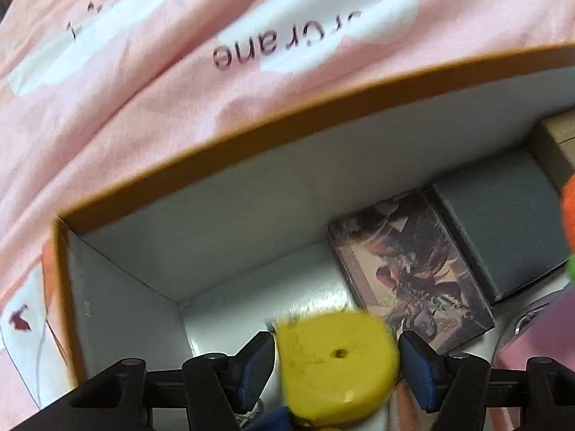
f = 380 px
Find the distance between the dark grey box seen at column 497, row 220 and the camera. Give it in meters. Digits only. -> 0.186
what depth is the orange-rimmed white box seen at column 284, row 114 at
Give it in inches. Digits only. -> 4.5
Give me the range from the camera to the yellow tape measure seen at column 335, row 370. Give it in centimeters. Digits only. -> 13.3
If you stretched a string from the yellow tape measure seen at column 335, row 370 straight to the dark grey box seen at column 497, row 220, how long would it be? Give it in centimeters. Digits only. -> 11.6
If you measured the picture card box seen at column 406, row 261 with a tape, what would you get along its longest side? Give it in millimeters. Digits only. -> 84
